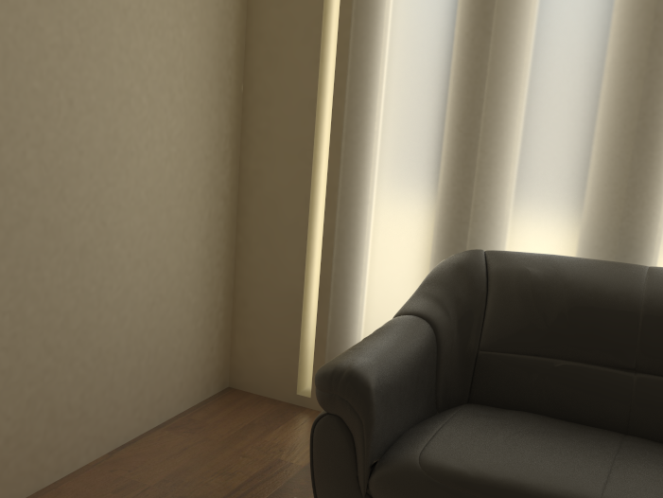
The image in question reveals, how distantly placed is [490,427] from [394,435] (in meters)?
0.29

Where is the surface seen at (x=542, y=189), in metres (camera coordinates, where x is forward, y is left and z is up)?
(3.01, -0.76, 0.21)

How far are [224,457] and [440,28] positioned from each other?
178 centimetres

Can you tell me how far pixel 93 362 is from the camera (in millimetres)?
2971

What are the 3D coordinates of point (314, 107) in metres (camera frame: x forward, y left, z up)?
(3.40, 0.07, 0.57)

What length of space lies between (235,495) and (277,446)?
1.35 ft

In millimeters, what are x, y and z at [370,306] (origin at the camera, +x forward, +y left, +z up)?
(3408, -159, -233)

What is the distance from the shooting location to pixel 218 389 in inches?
147

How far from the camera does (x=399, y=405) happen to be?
2.46 metres

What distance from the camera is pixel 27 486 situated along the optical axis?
2.78 meters

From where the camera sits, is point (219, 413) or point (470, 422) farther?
point (219, 413)

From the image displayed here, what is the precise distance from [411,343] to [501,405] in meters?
0.40

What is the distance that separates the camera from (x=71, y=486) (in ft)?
9.43

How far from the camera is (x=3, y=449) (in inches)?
105

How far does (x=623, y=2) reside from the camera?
9.16ft

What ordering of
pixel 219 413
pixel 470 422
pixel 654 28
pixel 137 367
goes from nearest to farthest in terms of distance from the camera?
pixel 470 422
pixel 654 28
pixel 137 367
pixel 219 413

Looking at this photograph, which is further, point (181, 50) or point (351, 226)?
point (351, 226)

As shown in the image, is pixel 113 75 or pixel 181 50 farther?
pixel 181 50

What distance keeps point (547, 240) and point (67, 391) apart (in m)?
1.77

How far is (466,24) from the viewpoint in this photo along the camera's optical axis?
3044mm

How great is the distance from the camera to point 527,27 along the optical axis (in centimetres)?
295

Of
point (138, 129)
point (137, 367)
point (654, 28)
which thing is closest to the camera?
point (654, 28)

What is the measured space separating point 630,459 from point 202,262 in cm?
189
